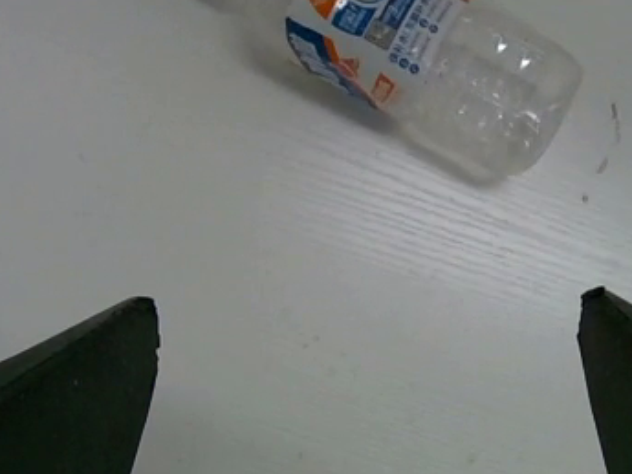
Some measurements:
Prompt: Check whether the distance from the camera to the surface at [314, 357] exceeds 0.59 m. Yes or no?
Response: No.

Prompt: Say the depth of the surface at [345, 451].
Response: 0.375 m.

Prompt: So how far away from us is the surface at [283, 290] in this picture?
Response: 0.387 m.

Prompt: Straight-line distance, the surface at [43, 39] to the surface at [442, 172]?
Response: 0.230 m.

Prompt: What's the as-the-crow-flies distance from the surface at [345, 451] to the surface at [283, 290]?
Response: 0.089 m.

